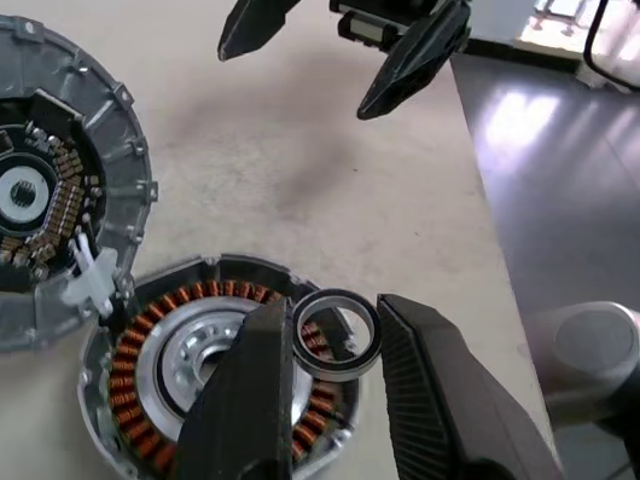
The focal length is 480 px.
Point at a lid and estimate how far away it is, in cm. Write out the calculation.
Position in the image: (22, 146)
Opposite edges: (25, 18), (25, 348)
Span in the image = 348 - 18 = 330 px
Physical span ≈ 8.9 cm
Distance = focal length * physical span / span in the image = 480 * 8.9 / 330 = 12.9 cm
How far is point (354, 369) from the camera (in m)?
0.10
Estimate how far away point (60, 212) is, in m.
0.14
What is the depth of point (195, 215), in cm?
23.9
